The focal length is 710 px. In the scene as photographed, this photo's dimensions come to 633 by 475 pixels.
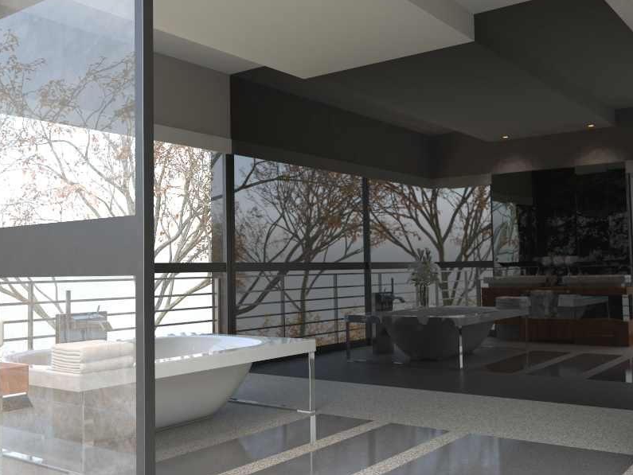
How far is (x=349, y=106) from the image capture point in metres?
6.29

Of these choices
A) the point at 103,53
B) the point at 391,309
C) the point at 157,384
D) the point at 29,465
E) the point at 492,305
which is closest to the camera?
the point at 29,465

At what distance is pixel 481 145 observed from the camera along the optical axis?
555 centimetres

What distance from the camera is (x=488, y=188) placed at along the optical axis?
551cm

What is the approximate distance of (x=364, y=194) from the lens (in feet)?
20.3

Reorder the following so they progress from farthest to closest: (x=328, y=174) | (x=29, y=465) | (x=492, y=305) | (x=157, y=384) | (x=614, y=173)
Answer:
(x=328, y=174) > (x=492, y=305) > (x=614, y=173) > (x=157, y=384) > (x=29, y=465)

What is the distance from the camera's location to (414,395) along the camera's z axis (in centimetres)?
553

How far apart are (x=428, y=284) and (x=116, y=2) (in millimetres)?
3340

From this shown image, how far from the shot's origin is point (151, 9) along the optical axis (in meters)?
1.10

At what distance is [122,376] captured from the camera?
223 cm

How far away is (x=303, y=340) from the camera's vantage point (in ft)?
16.1

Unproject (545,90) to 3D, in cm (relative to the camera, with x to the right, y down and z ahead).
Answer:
(170, -109, 527)

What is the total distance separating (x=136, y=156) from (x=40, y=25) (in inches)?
122

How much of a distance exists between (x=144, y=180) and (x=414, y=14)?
4296 millimetres

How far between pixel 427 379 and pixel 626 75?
273cm

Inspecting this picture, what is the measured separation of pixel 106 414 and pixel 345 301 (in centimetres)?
433

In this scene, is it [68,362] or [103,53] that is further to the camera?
[103,53]

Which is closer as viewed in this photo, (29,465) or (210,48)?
(29,465)

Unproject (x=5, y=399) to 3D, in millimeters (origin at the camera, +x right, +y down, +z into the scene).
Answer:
(-865, 451, 1950)

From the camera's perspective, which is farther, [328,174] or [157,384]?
[328,174]

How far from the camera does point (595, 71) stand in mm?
5058

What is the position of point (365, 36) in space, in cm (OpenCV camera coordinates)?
(38, -155, 543)

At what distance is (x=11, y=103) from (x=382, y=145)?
11.3ft
